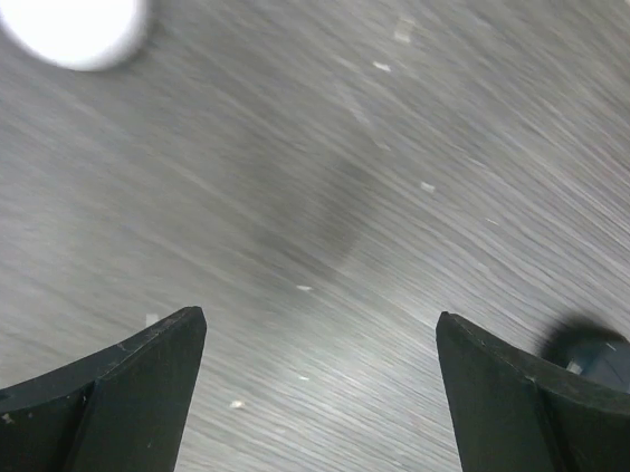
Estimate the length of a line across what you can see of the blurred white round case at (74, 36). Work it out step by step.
Actual span ≈ 5.1 cm
Endpoints: (7, 36), (150, 36)
Span in the image = 150 − 7 = 143 px
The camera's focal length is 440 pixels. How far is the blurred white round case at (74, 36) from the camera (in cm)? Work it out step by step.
Depth = focal length × actual span ÷ span in the image = 440 × 5.1 ÷ 143 = 15.7 cm
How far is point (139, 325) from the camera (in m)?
0.193
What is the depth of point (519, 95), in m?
0.197
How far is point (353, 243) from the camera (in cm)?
20.0
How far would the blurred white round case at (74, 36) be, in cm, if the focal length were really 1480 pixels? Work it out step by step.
Depth = focal length × actual span ÷ span in the image = 1480 × 5.1 ÷ 143 = 52.8 cm
